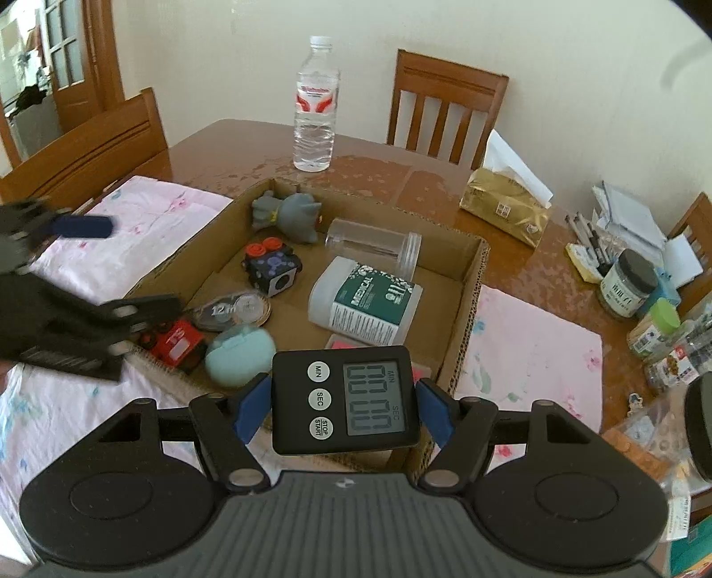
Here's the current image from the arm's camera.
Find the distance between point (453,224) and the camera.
17.2 inches
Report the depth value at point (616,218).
29.2 inches
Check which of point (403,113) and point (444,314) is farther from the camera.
point (403,113)
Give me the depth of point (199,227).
15.2 inches
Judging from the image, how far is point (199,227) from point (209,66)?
52.4 inches
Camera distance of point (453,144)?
40.8 inches
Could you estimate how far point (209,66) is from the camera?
44.6 inches
